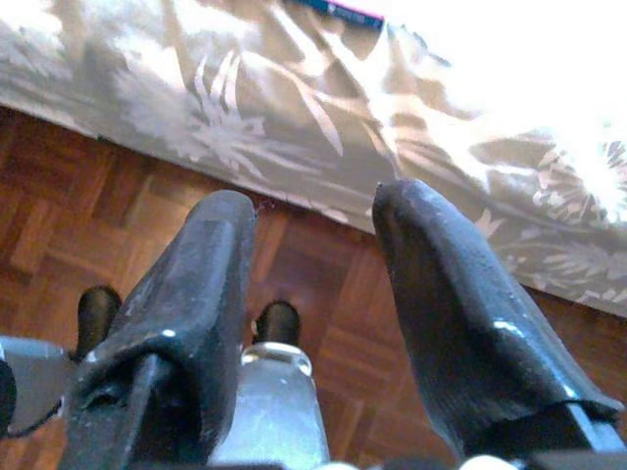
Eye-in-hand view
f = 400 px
Q: How far off is pixel 250,62 from whoever took this picture?
[1] 27 centimetres
[2] 16 centimetres
A: [1] 27 centimetres
Q: From this vantage point, how far off is pixel 439,413?
[1] 3 centimetres
[2] 2 centimetres
[3] 7 centimetres
A: [3] 7 centimetres
Q: Checking: how far is pixel 486,142 from my camera right now?
[1] 28 centimetres
[2] 61 centimetres
[3] 132 centimetres
[4] 13 centimetres
A: [1] 28 centimetres
Q: Guess how far pixel 85,200 is from the lens.
[1] 99 centimetres
[2] 69 centimetres
A: [2] 69 centimetres
Q: Report the point-to-point distance between pixel 250,62 and pixel 364,60.
[1] 4 centimetres
[2] 8 centimetres
A: [2] 8 centimetres
Q: Give me the direct distance from pixel 85,200 to pixel 490,221.
[1] 141 centimetres
[2] 66 centimetres
[3] 302 centimetres
[4] 650 centimetres
A: [2] 66 centimetres
Q: how far apart pixel 527,233 and pixel 486,142
[1] 11 centimetres
[2] 5 centimetres
[3] 4 centimetres
[4] 8 centimetres
A: [1] 11 centimetres
